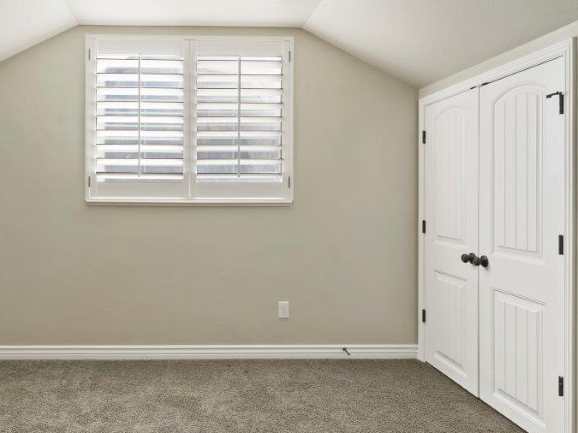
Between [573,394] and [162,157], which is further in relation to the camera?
[162,157]

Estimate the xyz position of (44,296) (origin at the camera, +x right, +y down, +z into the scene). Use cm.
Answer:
(-183, 60, 363)

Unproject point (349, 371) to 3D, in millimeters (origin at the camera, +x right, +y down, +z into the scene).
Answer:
(393, 1078, 3799)

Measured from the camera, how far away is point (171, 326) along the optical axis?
383 cm

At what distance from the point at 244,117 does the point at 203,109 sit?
1.03 feet

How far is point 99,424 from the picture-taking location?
2732mm

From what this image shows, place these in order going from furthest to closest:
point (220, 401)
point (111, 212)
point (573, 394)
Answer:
point (111, 212), point (220, 401), point (573, 394)

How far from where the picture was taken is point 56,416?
9.12 feet

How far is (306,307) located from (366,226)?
0.77 m

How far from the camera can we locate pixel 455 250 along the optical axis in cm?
366

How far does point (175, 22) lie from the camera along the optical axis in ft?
12.0

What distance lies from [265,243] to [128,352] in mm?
1309

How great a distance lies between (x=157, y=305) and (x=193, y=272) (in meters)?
0.36

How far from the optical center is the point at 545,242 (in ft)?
9.20

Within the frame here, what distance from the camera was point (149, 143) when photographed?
3697mm

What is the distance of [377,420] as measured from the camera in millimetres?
3055

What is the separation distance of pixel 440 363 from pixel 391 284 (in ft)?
2.03

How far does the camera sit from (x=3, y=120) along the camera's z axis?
3.50m

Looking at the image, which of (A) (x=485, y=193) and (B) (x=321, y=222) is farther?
(B) (x=321, y=222)

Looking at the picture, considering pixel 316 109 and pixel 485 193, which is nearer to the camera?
pixel 485 193

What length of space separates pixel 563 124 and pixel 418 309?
1.89m

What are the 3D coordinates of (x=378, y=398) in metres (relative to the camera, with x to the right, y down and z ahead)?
(0.52, 1.11, 3.37)

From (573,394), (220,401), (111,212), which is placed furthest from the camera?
(111,212)
